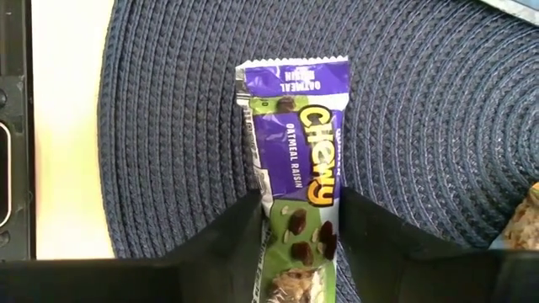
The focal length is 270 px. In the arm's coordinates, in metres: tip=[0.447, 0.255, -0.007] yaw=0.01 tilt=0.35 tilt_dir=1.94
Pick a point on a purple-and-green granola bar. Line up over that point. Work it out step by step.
Purple-and-green granola bar: pixel (296, 182)
Spot straight below the gripper: (298, 198)
Gap right in the picture ≈ 0.000 m
Gap up in the picture ≈ 0.010 m
Picture right, in the arm's axes = (cos(yaw), sin(yaw)) = (cos(0.01), sin(0.01)) = (1.000, 0.010)
Picture up, in the arm's axes = (-sin(yaw), cos(yaw)) = (-0.010, 1.000)
Move = gap right · picture right + gap up · picture up = 0.000 · (1.000, 0.010) + 0.010 · (-0.010, 1.000) = (0.000, 0.010) m
New position = tip + move = (0.447, 0.255) + (0.000, 0.010) = (0.447, 0.265) m
Length of the move = √(0.000² + 0.010²) = 0.010 m
Lined up before the move (within 0.02 m)? 0.010 < 0.02, so yes
